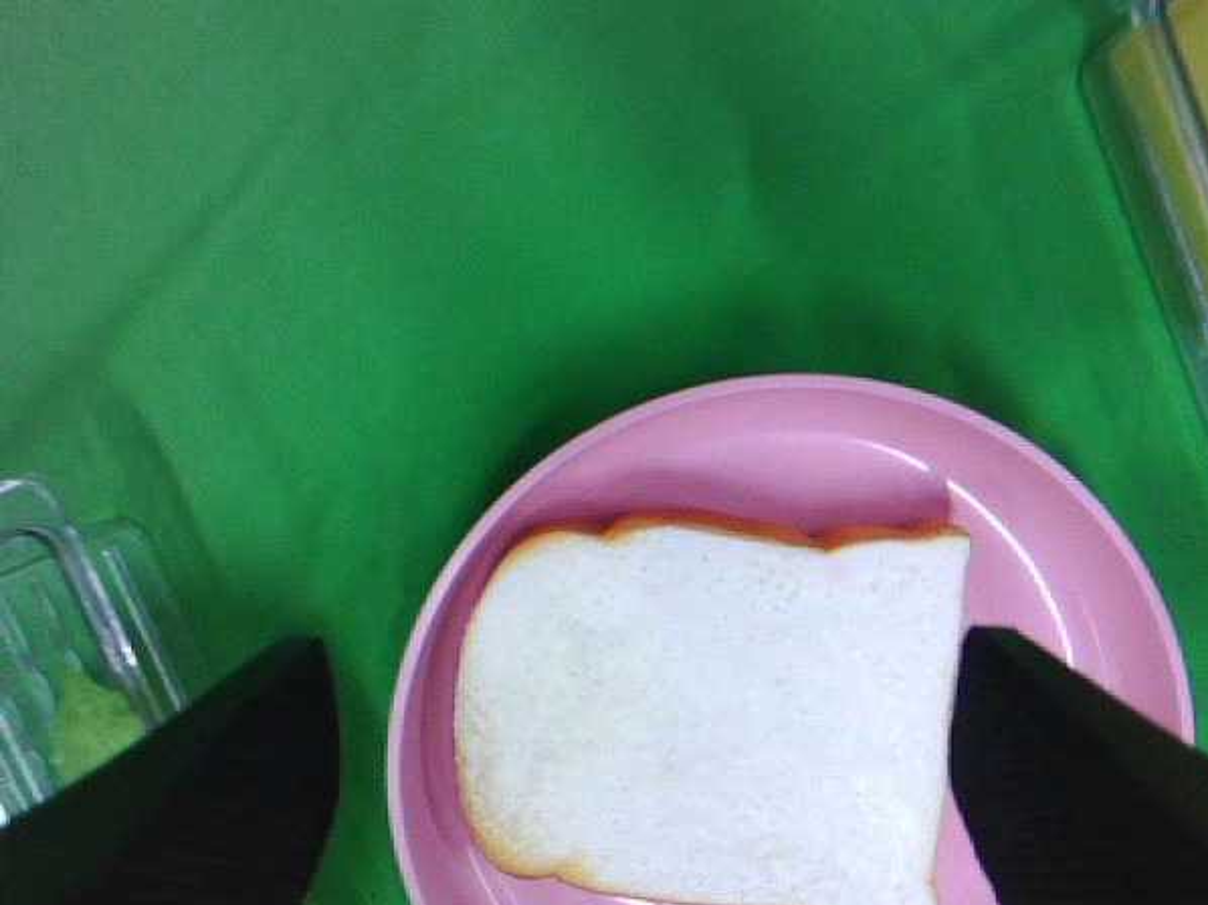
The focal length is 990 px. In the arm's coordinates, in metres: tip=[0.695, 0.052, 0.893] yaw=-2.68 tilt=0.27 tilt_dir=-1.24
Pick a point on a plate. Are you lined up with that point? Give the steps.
Plate: pixel (815, 453)
Spot straight below the gripper: (611, 508)
Error right in the image: about 0.055 m
Error up in the image: about 0.014 m
Image right, in the arm's axes = (cos(yaw), sin(yaw)) = (cos(-2.68), sin(-2.68)) = (-0.895, -0.445)
Image up, in the arm's axes = (-sin(yaw), cos(yaw)) = (0.445, -0.895)
Move = error right * image right + error up * image up = 0.055 * (-0.895, -0.445) + 0.014 * (0.445, -0.895) = (-0.043, -0.037) m
Target = tip + move = (0.695, 0.052) + (-0.043, -0.037) = (0.652, 0.015) m
Distance to move = sqrt((-0.043)^2 + (-0.037)^2) = 0.057 m
Lined up (within 0.02 m)? 0.057 >= 0.02, so no
